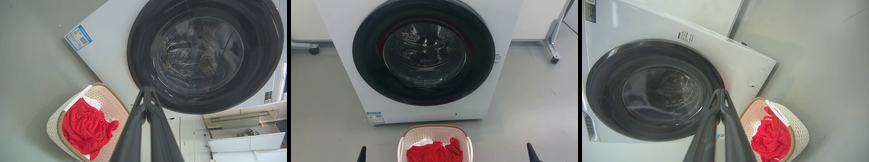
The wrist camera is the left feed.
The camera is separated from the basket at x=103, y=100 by 49 centimeters.
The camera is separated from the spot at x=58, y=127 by 28 centimeters.
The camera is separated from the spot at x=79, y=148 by 40 centimeters.
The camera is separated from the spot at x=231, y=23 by 31 centimeters.
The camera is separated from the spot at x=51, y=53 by 45 centimeters.
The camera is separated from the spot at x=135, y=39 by 39 centimeters.
